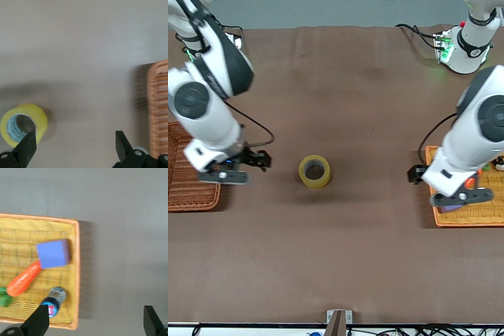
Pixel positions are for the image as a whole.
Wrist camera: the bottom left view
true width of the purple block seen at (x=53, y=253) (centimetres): 7
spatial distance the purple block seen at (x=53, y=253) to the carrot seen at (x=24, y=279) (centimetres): 12
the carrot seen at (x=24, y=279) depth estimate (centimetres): 42
